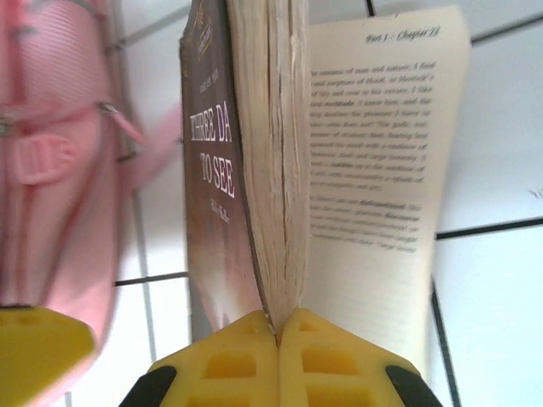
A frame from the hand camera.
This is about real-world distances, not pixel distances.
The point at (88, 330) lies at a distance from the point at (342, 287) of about 13.5 cm.
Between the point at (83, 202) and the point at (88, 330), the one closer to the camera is the point at (88, 330).
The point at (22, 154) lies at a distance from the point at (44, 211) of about 4.3 cm.
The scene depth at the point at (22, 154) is 23.2 cm.
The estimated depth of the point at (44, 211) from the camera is 23.1 cm.
